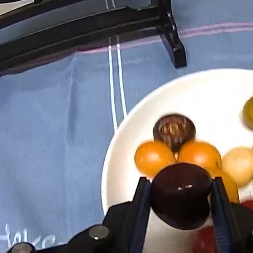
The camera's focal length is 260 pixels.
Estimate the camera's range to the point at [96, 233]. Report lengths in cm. around 8.1 centimeters
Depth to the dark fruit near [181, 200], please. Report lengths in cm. around 10.5 centimeters
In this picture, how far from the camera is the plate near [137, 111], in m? around 0.260 meters
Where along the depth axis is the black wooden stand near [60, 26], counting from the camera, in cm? around 34.5 centimeters
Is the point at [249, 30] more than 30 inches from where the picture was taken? no
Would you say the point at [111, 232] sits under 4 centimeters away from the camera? no
